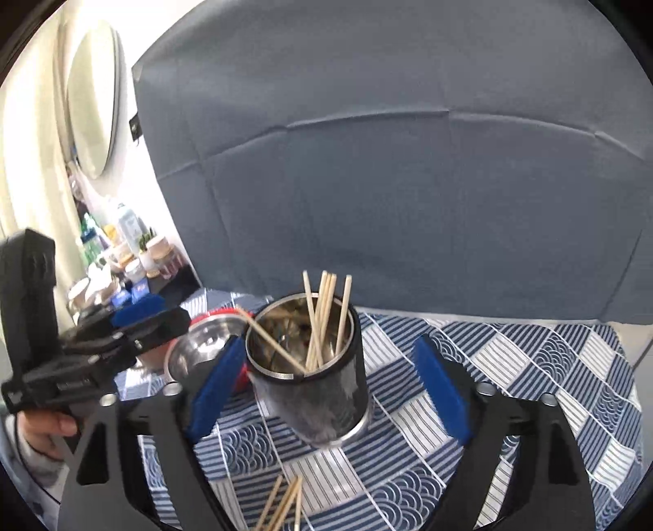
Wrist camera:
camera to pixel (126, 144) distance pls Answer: 17.0 in
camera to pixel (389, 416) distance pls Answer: 10.8 in
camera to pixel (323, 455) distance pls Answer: 9.6 in
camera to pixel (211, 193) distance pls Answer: 16.4 in
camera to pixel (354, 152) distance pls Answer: 11.3 in
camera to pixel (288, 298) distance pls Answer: 10.0 in
